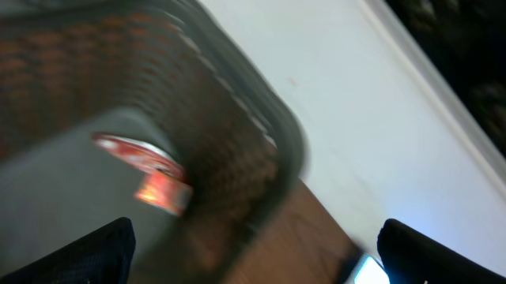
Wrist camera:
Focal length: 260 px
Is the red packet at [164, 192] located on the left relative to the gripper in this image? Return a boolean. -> true
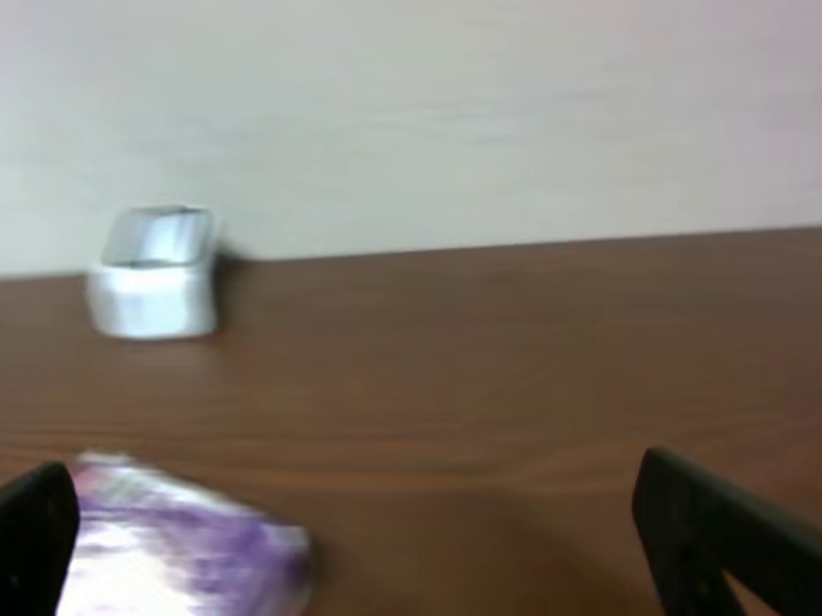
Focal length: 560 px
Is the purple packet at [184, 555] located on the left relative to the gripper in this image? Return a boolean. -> true
